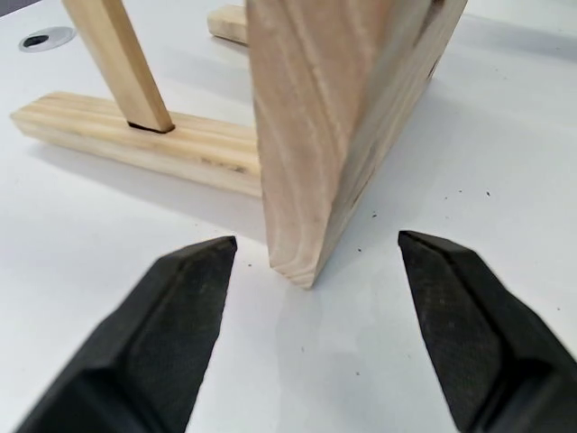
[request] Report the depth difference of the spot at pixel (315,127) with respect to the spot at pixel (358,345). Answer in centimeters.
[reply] -5.8 cm.
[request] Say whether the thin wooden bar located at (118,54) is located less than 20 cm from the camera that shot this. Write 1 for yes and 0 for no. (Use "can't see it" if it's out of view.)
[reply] 1
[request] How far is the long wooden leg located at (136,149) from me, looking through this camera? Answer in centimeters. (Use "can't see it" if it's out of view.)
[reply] 16.6 cm.
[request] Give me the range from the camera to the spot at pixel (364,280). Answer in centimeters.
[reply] 14.5 cm.
